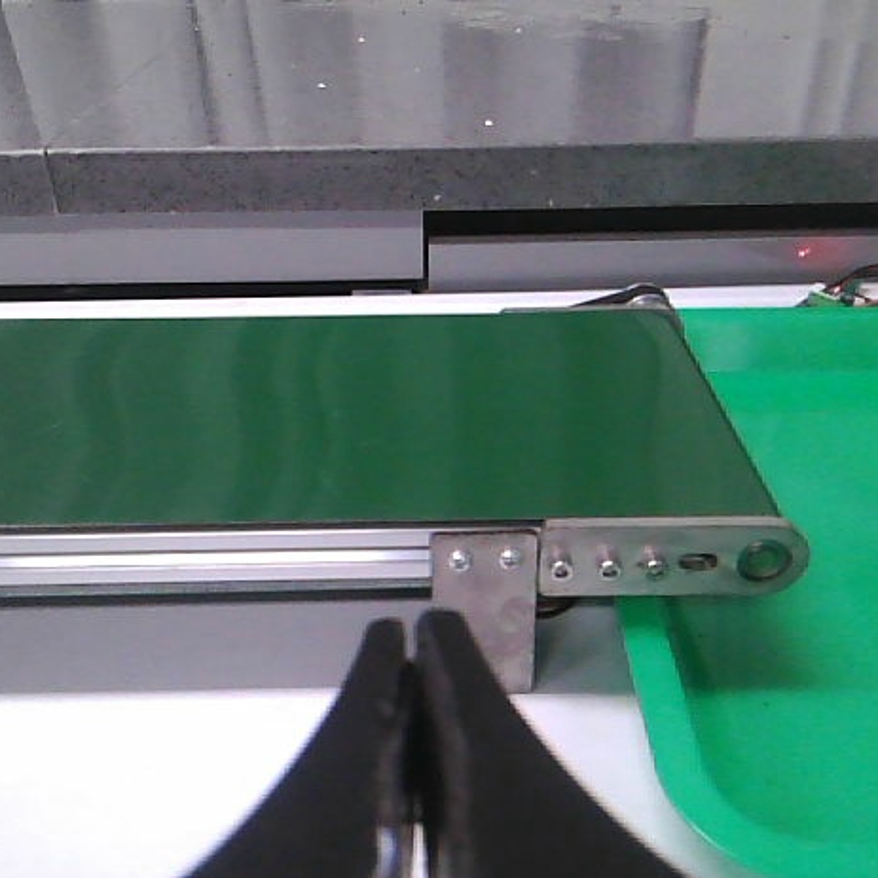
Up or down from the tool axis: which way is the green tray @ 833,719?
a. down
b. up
a
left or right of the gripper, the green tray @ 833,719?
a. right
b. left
a
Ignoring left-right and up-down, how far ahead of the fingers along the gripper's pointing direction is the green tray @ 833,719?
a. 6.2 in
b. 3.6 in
a
